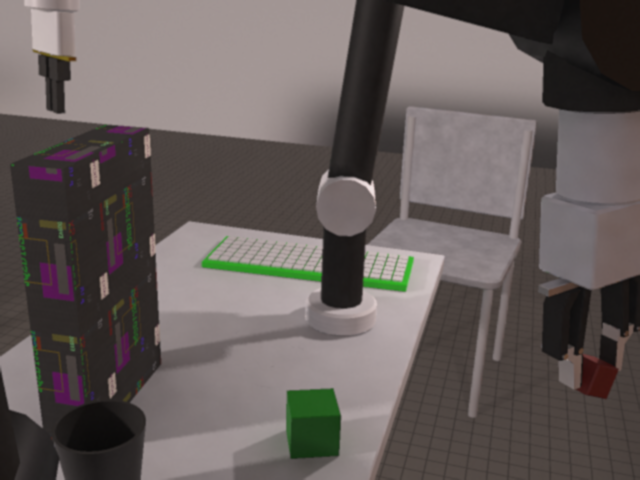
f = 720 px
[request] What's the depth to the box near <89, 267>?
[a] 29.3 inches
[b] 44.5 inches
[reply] a
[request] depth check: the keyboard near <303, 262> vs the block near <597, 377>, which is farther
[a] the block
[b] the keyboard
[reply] b
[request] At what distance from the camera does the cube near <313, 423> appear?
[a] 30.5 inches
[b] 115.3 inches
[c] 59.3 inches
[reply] a
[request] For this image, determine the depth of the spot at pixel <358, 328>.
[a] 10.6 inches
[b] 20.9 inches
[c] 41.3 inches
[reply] c
